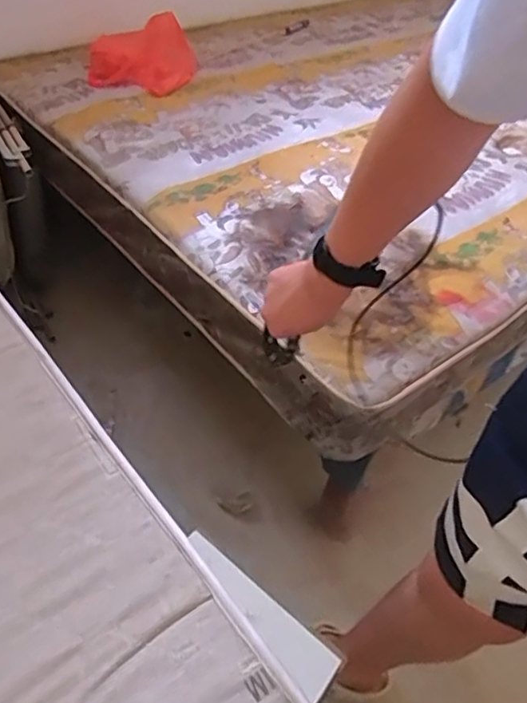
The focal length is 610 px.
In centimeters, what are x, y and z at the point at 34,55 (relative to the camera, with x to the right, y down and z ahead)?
(-64.4, -83.6, 156.5)

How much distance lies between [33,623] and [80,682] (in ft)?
0.259

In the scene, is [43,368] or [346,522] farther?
[346,522]

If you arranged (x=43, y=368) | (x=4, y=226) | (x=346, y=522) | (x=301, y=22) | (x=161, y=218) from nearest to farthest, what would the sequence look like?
(x=43, y=368)
(x=161, y=218)
(x=346, y=522)
(x=4, y=226)
(x=301, y=22)

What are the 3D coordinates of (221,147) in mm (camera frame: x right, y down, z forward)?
(-95, -468, 1336)

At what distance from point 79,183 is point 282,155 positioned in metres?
0.480

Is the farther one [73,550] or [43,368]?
[43,368]

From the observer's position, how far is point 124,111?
140.9 cm

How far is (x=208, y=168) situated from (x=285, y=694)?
37.40 inches

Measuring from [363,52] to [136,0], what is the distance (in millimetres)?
745

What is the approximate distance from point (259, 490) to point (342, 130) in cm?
85.0

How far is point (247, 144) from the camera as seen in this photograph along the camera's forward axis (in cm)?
135.2

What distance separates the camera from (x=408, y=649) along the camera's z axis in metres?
0.958

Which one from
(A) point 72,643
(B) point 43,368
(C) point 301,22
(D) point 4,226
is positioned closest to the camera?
(A) point 72,643

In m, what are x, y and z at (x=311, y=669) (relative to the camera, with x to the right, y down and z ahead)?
(0.058, 0.417, 0.886)

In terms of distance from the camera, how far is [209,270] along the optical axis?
41.43 inches

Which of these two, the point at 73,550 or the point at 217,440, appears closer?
the point at 73,550

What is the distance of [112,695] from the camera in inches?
24.98

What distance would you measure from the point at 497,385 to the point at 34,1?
1479 mm

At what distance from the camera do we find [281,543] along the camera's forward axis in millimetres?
1276

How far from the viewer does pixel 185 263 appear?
1102mm

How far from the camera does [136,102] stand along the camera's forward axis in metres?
1.443

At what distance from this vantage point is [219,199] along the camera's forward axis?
1178 millimetres
